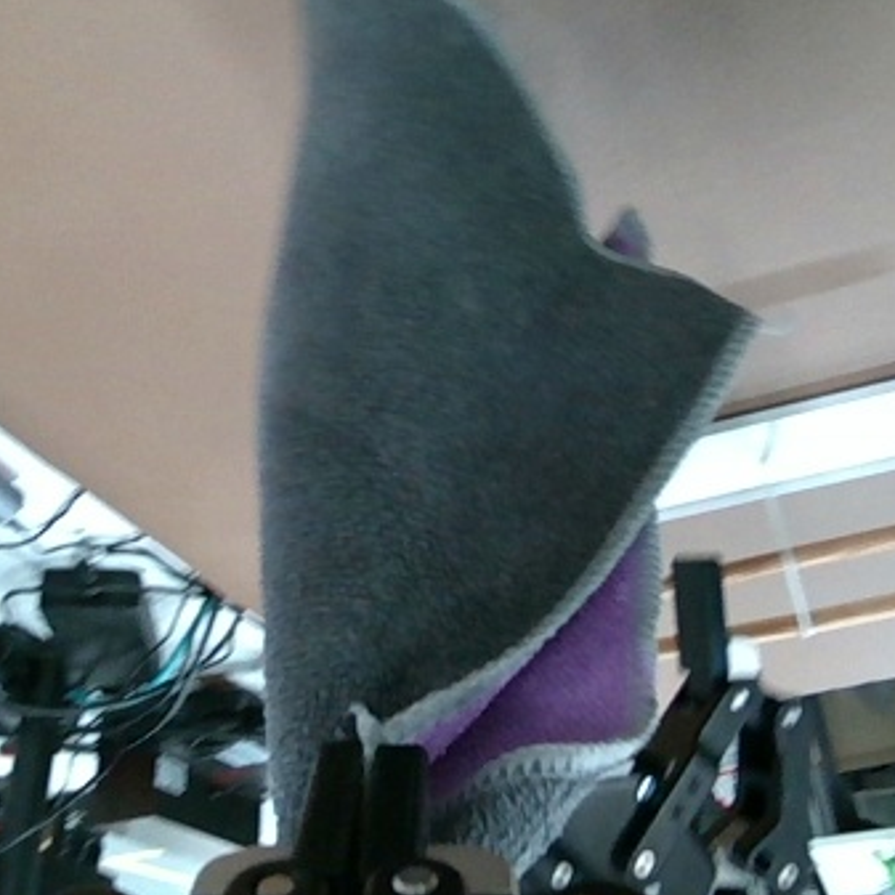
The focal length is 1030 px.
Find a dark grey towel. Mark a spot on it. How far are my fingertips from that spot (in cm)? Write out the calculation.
Where the fingertips would meet: at (374, 792), depth ≈ 16.4 cm
Dark grey towel: at (492, 386), depth ≈ 20.1 cm
Forward = object depth - fingertip depth = 20.1 - 16.4 = 3.7 cm
Right of the fingertips ≈ 2.1 cm
Down from the fingertips ≈ -6.6 cm
Total distance = √(forward² + right² + down²) = √(3.7² + 2.1² + (-6.6)²) = 7.9 cm
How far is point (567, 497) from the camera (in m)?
0.187
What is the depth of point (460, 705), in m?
0.164
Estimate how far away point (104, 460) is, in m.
0.653
